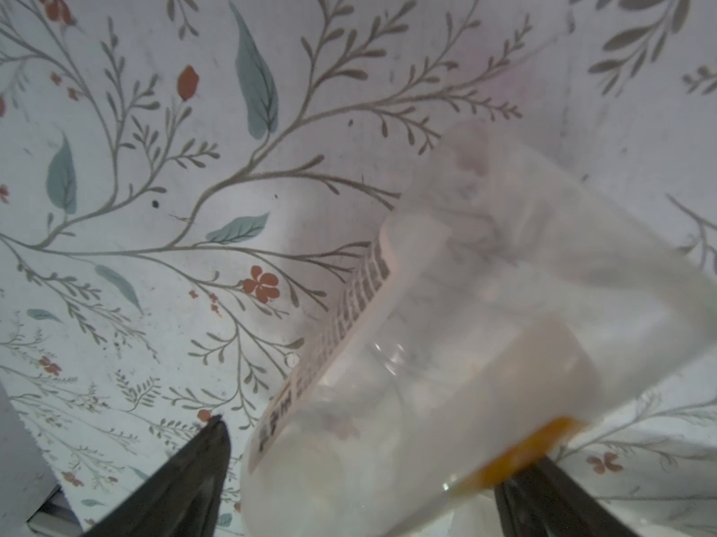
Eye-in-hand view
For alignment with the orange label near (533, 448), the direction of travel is right.
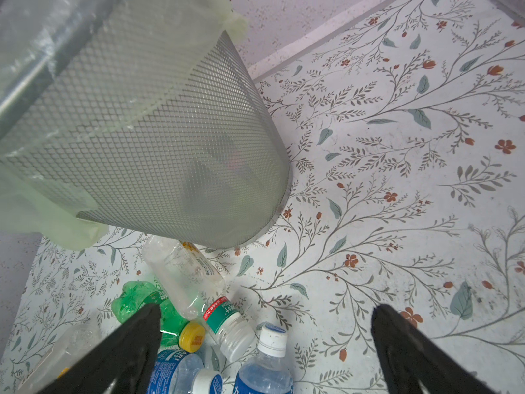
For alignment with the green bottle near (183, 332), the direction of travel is left.
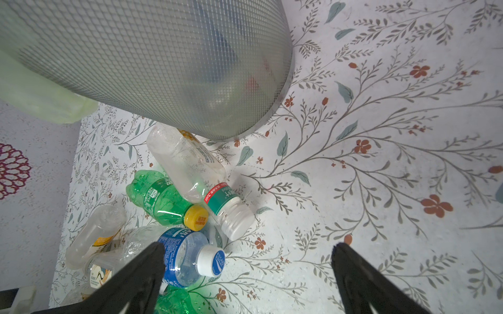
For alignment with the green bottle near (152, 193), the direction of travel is left.
